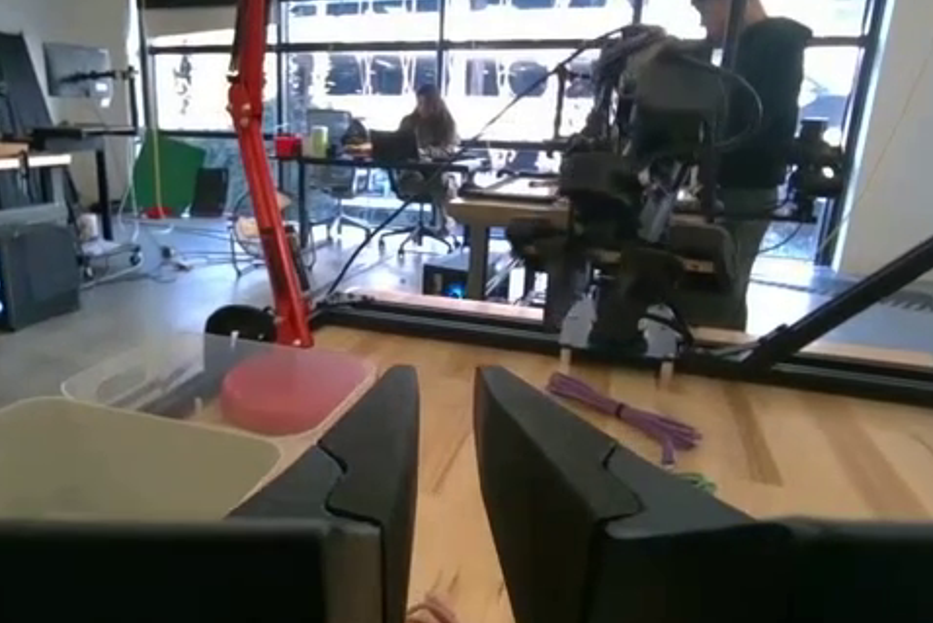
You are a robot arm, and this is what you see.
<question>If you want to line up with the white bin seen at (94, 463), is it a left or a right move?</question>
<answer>Relative to my fingers, the white bin seen at (94, 463) is on my left.</answer>
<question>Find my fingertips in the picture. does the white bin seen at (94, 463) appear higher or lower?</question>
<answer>In the picture, the white bin seen at (94, 463) appears lower than the fingertips.</answer>
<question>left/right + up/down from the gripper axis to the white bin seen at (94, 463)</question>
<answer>The sideways and vertical offset from the gripper's axis to the white bin seen at (94, 463) is 0.204m to the left and 0.192m down.</answer>
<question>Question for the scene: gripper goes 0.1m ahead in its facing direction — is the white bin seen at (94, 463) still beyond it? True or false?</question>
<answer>True</answer>
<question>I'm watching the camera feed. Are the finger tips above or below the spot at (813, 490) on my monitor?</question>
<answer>The finger tips appear above the spot at (813, 490) in the photo.</answer>
